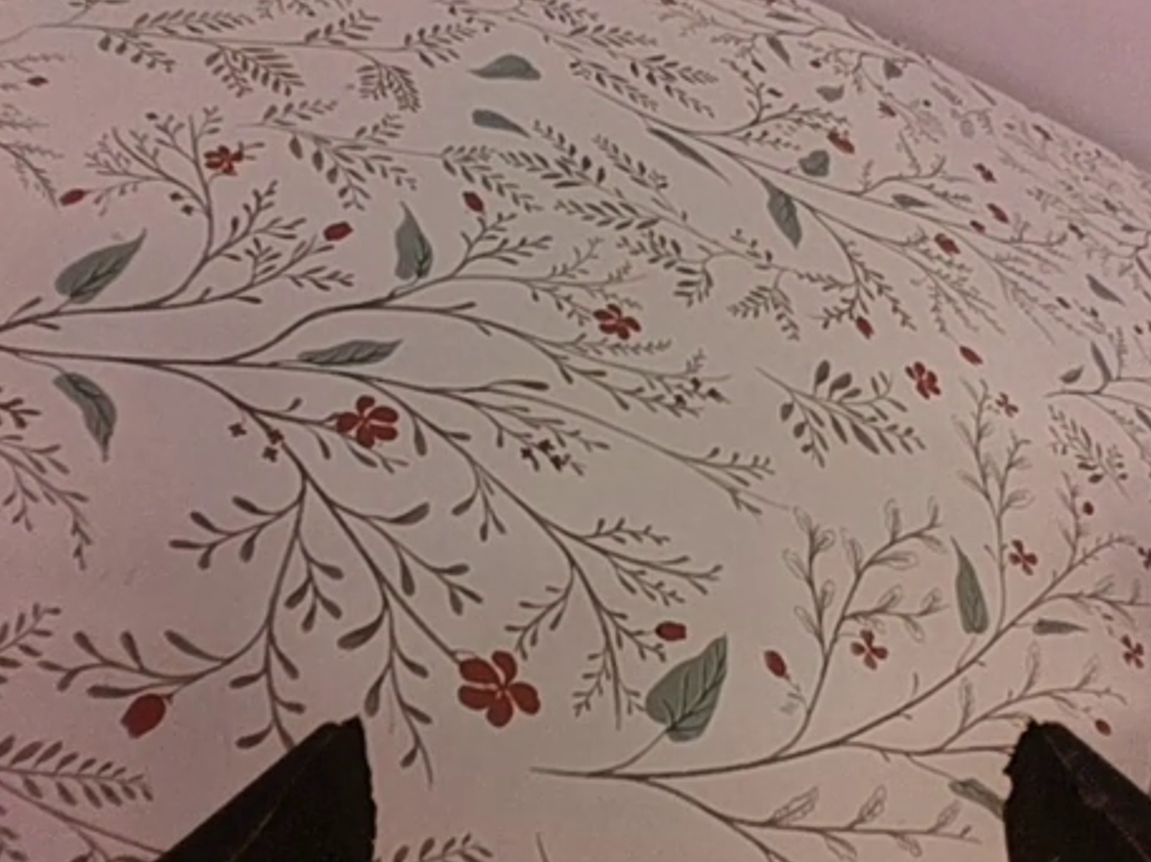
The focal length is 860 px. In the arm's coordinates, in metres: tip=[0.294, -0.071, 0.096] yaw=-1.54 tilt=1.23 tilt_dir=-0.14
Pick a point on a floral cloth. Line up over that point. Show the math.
Floral cloth: pixel (458, 322)
Where the gripper would land: (499, 859)
Gap right in the picture ≈ -0.030 m
Gap up in the picture ≈ 0.145 m
Picture right, in the arm's axes = (cos(yaw), sin(yaw)) = (cos(-1.54), sin(-1.54)) = (0.031, -1.000)
Picture up, in the arm's axes = (-sin(yaw), cos(yaw)) = (1.000, 0.031)
Move = gap right · picture right + gap up · picture up = -0.030 · (0.031, -1.000) + 0.145 · (1.000, 0.031) = (0.144, 0.034) m
Target = tip + move = (0.294, -0.071) + (0.144, 0.034) = (0.438, -0.037) m
Distance to move = √(0.144² + 0.034²) = 0.148 m
Lined up already (within 0.02 m)? 0.148 ≥ 0.02, so no
